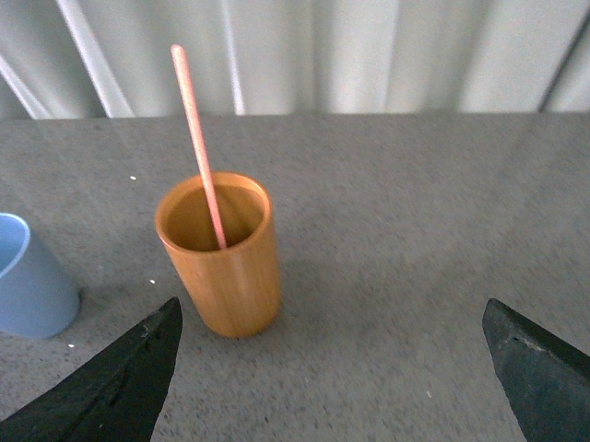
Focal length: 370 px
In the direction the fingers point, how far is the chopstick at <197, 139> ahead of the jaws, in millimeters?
Close to 183 millimeters.
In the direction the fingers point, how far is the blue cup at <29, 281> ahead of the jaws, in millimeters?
Close to 142 millimeters.
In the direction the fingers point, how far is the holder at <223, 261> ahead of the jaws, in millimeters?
Close to 117 millimeters.
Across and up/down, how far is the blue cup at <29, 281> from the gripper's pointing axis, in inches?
Aligning the claw with the blue cup at <29, 281> in the gripper's frame takes 8.3 inches to the left and 4.2 inches down.
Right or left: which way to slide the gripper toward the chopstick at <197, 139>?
left
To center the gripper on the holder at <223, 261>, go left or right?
That's left.
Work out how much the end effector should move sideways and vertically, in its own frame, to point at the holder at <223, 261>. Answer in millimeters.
Aligning the claw with the holder at <223, 261> in the tool frame takes 55 millimeters to the left and 69 millimeters down.
